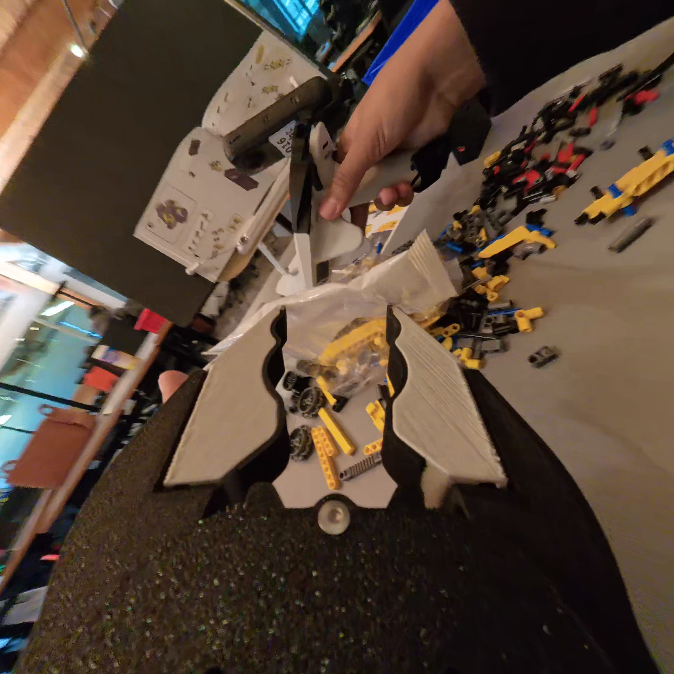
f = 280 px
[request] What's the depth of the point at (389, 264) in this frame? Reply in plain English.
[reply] Estimated at 0.137 m.
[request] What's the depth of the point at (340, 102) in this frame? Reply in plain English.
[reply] Estimated at 0.250 m.
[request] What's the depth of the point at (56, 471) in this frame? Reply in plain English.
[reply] Estimated at 1.711 m.
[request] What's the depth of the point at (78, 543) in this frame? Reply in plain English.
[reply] Estimated at 0.052 m.
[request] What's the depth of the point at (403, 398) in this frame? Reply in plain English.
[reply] Estimated at 0.082 m.
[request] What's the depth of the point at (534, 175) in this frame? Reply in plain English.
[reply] Estimated at 0.258 m.
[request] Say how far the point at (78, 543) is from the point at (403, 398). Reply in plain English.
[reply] Best guess: 0.076 m.
